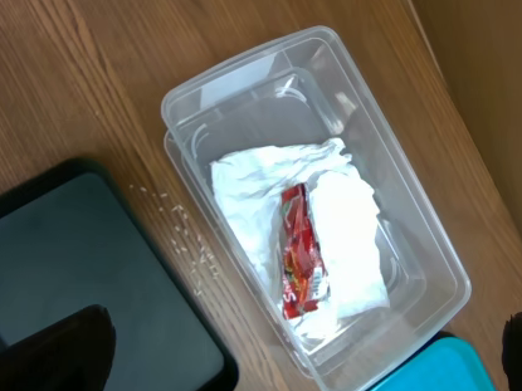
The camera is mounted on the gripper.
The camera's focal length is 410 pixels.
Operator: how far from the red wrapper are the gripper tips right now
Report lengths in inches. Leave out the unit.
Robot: 12.6
